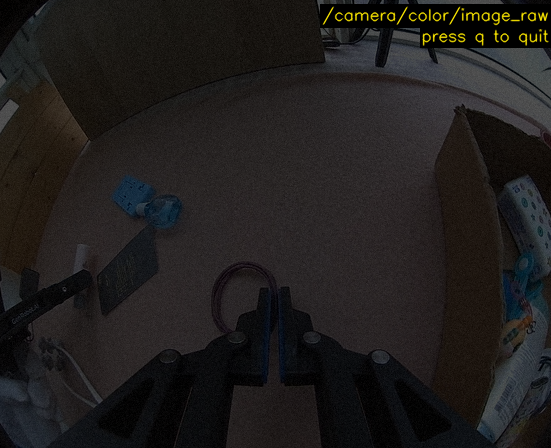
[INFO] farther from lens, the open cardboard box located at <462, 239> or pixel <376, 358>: the open cardboard box located at <462, 239>
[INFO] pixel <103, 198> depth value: 0.23 m
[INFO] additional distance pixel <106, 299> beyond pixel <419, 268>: 0.04 m
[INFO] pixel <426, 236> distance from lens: 0.12 m
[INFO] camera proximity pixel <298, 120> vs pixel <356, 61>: pixel <298, 120>
